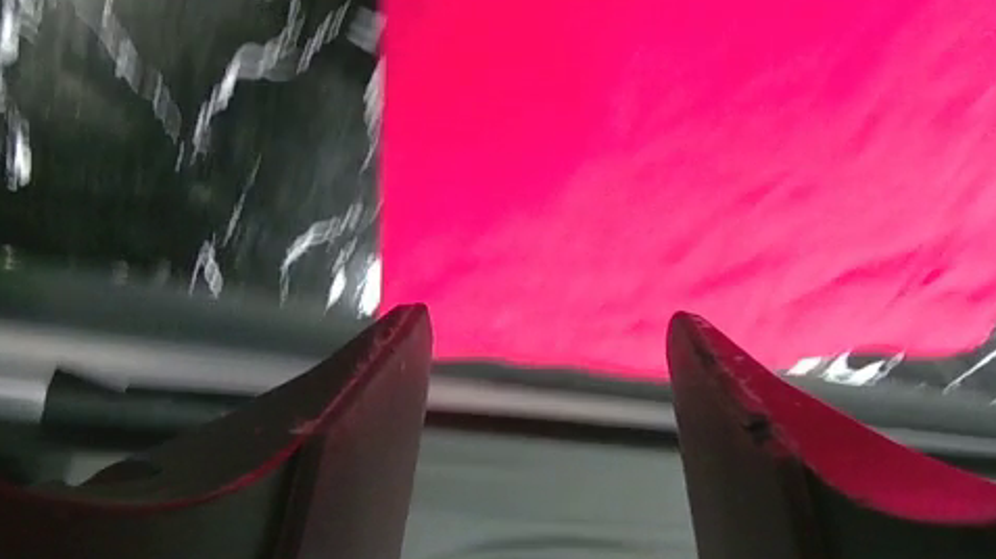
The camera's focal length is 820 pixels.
**Question:** What side-to-side motion aligns the claw with the pink cloth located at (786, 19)? No need to be exact. Tell me briefly.
**Answer:** Roughly 52 mm to the right.

**Question:** Would a 34 mm advance of the TCP along its approach vector fall short of the pink cloth? Yes or no?
**Answer:** yes

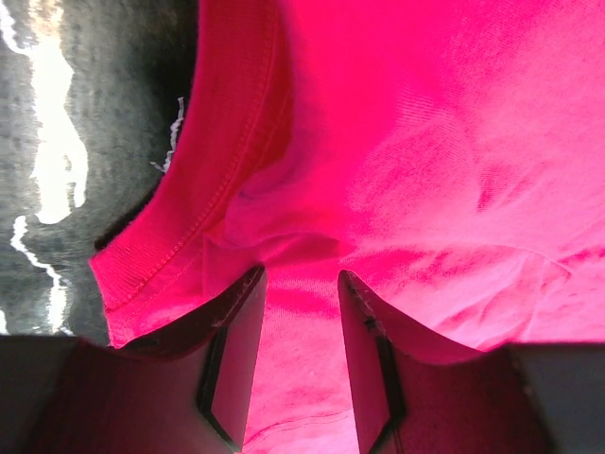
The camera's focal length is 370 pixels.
**Question:** What side-to-side motion aligns the claw with the pink cloth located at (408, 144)? No need to be exact. Tell me briefly.
**Answer:** Roughly 39 mm to the right.

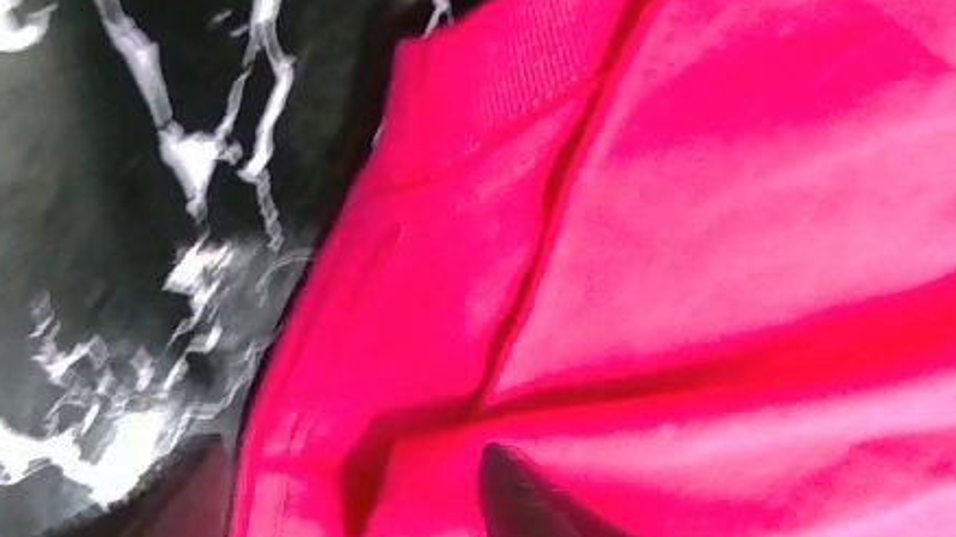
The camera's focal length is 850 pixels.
**Question:** What side-to-side motion aligns the claw with the cloth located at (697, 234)? No need to be exact. Tell me briefly.
**Answer:** Roughly 57 mm to the right.

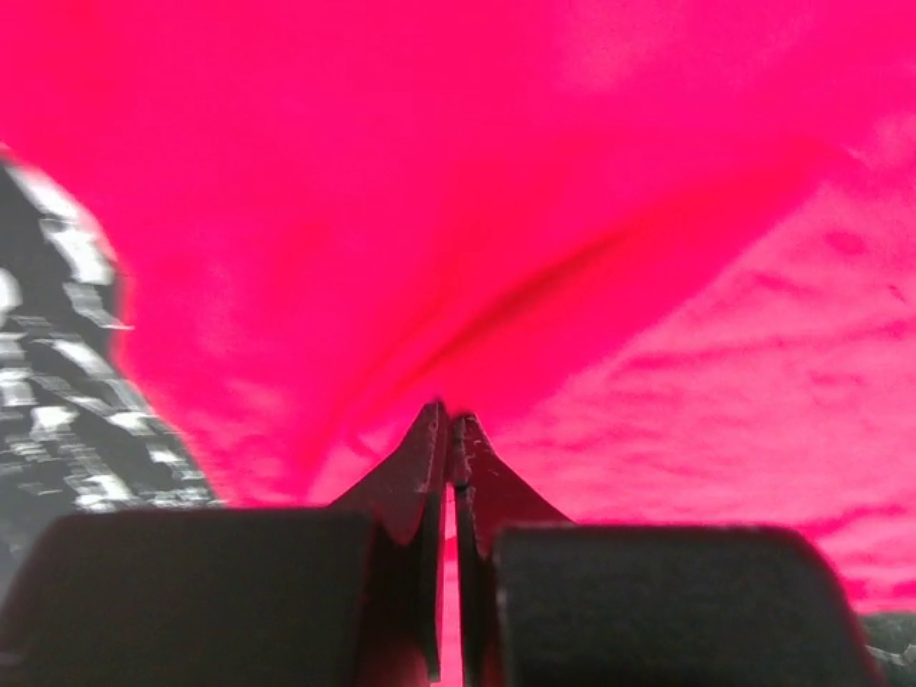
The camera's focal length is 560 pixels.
**Question:** What side-to-side motion aligns the claw with the pink cloth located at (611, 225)? No need to be exact. Tell me briefly.
**Answer:** Roughly 46 mm to the right.

